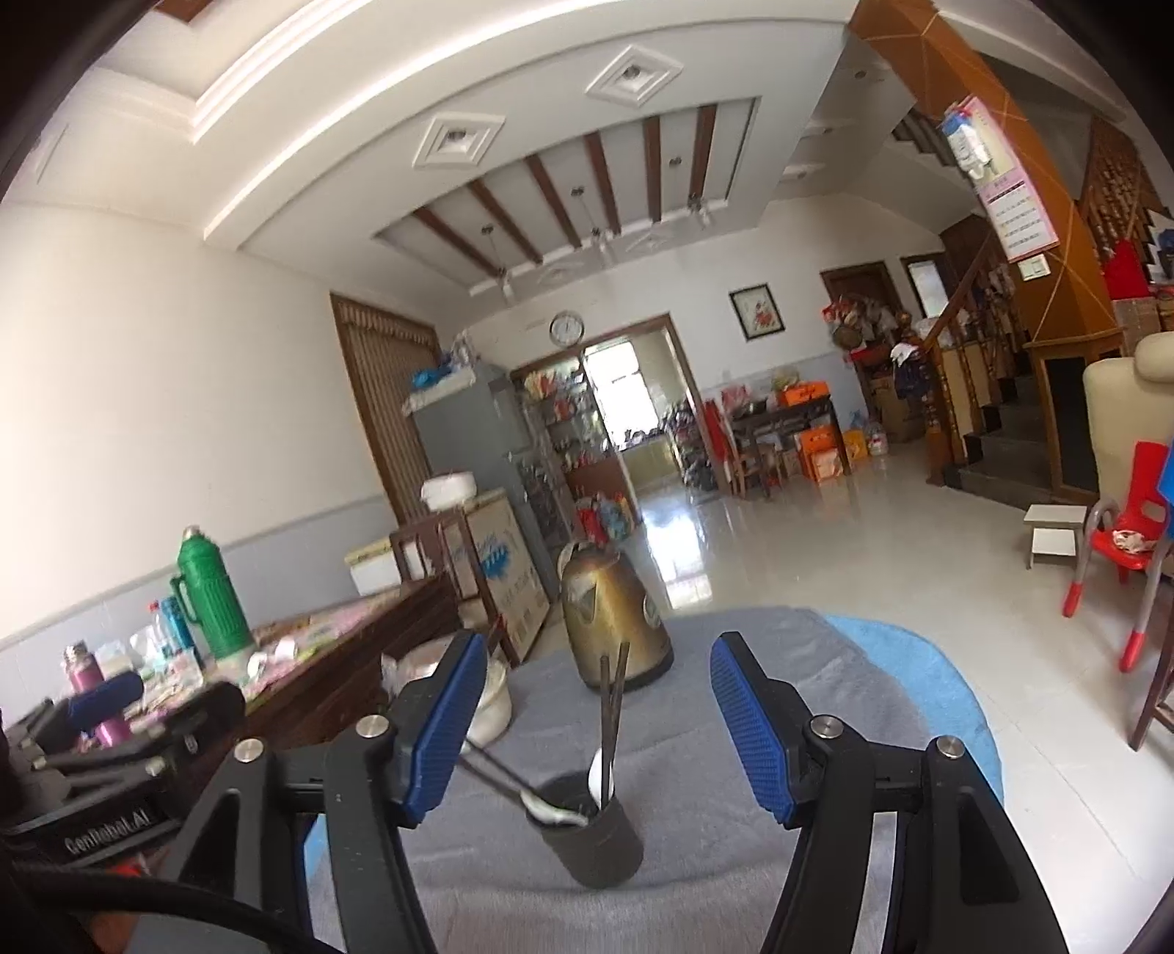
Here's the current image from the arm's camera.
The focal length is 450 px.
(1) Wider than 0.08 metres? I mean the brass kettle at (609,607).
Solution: Yes.
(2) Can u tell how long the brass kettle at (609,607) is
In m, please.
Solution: Approx. 0.225 metres.
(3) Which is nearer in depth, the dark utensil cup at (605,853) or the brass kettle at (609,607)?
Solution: The dark utensil cup.
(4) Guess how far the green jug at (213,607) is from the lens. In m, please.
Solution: Approx. 0.718 metres.
